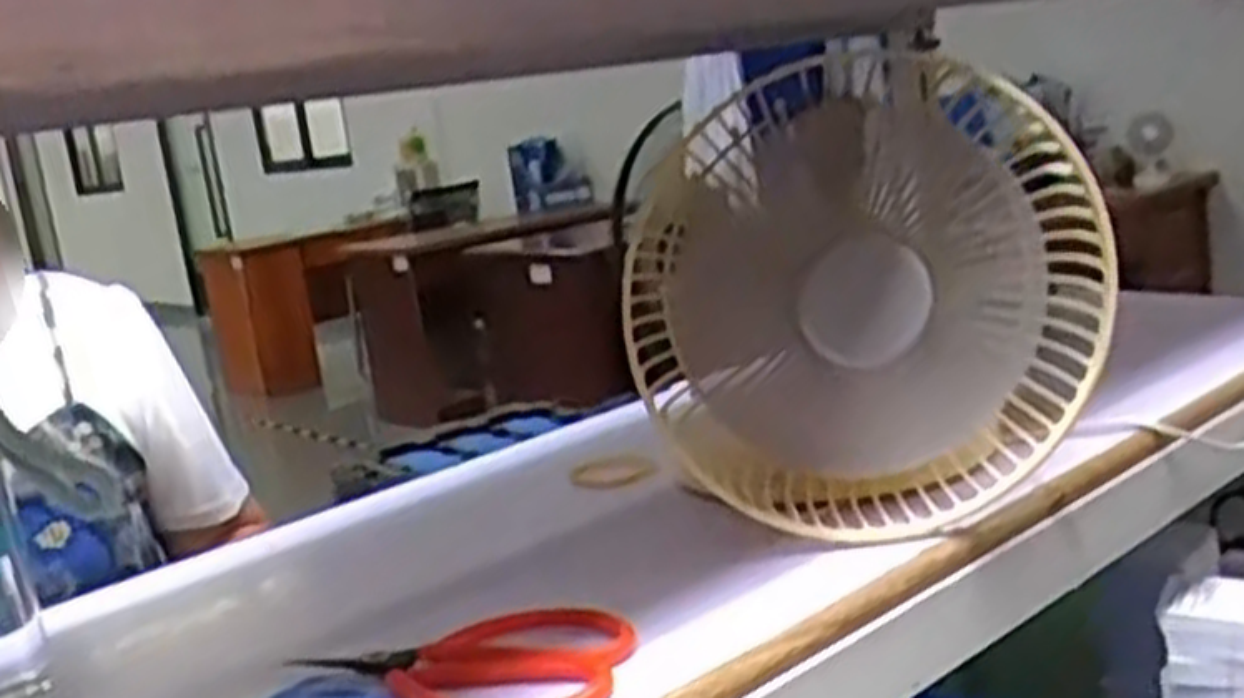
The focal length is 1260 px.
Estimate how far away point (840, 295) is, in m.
0.51
